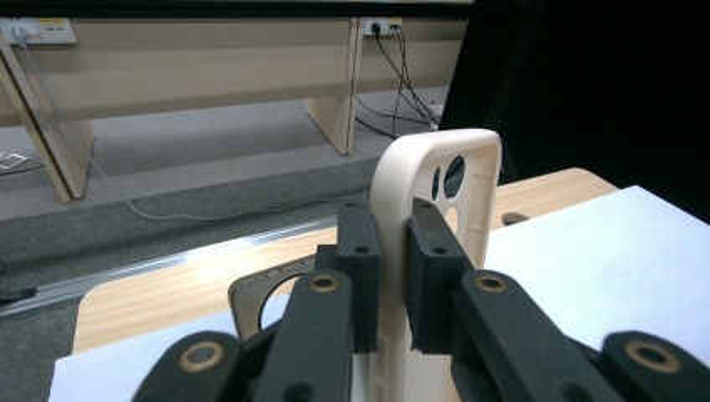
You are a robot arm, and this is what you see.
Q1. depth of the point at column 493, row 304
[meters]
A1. The point at column 493, row 304 sits about 0.065 meters away.

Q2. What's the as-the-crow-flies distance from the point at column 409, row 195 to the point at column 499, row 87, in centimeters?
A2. It comes to 149.4 centimeters.

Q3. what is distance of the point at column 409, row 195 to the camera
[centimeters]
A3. The depth is 9.5 centimeters.

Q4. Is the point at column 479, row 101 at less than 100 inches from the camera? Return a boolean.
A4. true

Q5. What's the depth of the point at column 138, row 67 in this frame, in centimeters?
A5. Maybe 132.0 centimeters.

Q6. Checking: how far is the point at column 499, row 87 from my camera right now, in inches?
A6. 55.6 inches, roughly.

